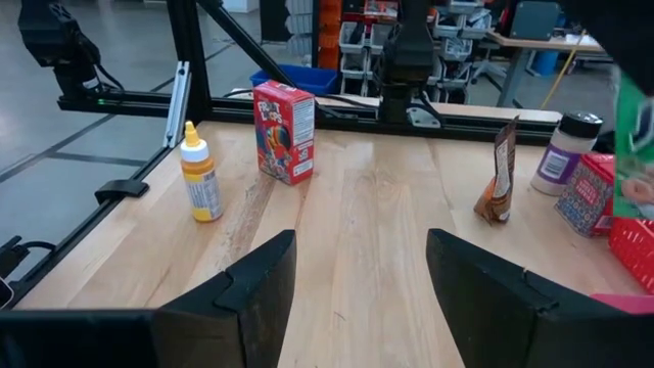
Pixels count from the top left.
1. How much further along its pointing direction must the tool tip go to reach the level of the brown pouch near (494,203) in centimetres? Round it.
The brown pouch is 26 cm ahead.
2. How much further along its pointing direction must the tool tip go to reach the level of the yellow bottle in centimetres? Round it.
The yellow bottle is 24 cm ahead.
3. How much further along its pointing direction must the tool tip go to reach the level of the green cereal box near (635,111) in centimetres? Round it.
The green cereal box near (635,111) is 12 cm ahead.
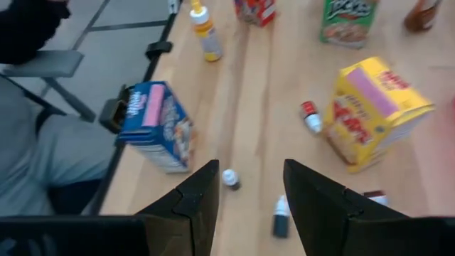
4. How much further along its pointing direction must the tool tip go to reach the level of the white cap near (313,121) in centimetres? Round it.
The white cap near (313,121) is 21 cm ahead.
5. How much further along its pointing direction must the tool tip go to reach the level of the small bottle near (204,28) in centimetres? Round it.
The small bottle near (204,28) is 32 cm ahead.
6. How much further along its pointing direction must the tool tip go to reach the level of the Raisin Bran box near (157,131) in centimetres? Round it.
The Raisin Bran box near (157,131) is 13 cm ahead.
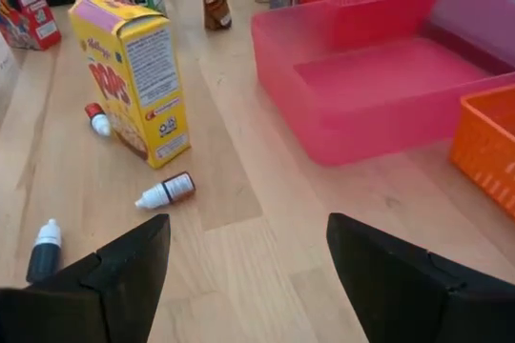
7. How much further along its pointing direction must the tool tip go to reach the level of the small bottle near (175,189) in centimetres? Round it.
The small bottle near (175,189) is 13 cm ahead.
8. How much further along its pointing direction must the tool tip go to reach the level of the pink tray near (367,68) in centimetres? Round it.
The pink tray is 29 cm ahead.
